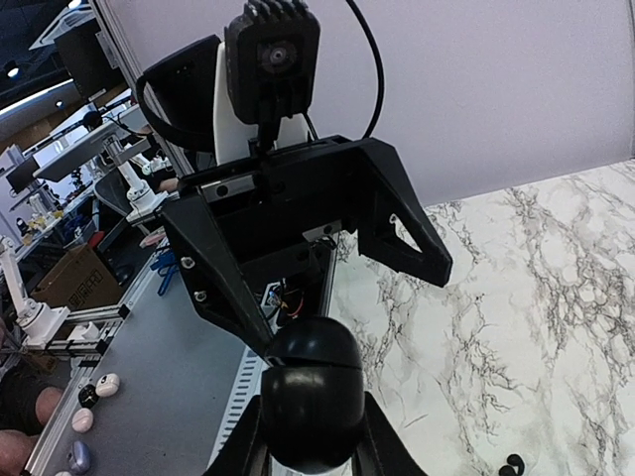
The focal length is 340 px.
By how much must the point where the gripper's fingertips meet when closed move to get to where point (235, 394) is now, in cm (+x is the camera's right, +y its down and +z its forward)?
(-10.3, 16.8, 34.1)

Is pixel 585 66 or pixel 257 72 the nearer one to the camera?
pixel 257 72

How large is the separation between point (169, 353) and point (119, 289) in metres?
2.446

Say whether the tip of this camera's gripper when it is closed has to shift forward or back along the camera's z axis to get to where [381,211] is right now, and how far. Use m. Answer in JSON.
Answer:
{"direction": "forward", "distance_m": 0.088}

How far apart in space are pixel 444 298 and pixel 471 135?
0.351m

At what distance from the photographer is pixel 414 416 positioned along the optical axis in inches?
12.61

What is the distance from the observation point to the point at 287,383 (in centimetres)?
6.3

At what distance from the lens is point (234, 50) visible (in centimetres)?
11.3

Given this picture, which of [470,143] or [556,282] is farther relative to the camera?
[470,143]

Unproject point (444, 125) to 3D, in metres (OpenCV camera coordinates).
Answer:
(0.260, -0.211, 0.597)

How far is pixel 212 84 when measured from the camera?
0.202 meters

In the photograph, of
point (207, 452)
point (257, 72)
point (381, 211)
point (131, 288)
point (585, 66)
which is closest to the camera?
point (257, 72)

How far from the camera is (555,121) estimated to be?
0.539 metres

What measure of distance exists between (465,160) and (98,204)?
3528 mm

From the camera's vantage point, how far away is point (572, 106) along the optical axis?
1.677 feet

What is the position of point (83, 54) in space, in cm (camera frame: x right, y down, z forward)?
(-57.4, -46.3, 65.5)

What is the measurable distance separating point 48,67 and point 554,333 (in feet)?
18.338

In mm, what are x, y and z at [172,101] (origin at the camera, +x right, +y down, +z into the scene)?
(-88, -86, 197)

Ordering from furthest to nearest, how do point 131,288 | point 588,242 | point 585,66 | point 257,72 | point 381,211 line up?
point 131,288
point 585,66
point 588,242
point 381,211
point 257,72

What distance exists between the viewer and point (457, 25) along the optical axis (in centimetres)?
48.1

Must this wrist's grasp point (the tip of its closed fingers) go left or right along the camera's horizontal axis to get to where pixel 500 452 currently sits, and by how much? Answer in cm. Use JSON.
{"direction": "right", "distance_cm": 18.3}

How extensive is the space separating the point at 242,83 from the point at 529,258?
465mm

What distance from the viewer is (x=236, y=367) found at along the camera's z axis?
47.6 cm

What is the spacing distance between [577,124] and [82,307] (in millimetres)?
2905

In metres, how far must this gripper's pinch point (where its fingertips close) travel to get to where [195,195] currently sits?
0.100

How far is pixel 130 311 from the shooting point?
28.40 inches
